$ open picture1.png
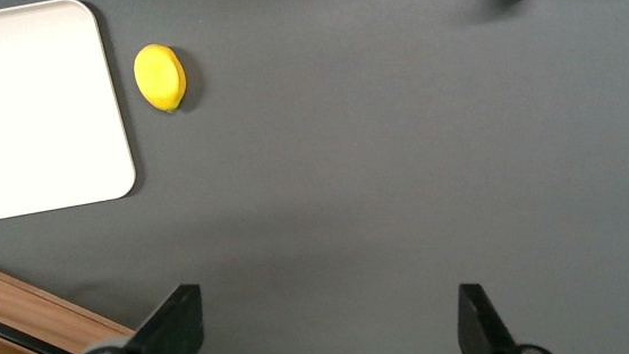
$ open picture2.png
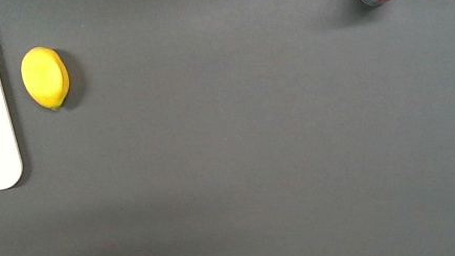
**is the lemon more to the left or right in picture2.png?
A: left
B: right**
A

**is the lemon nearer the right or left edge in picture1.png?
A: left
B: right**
A

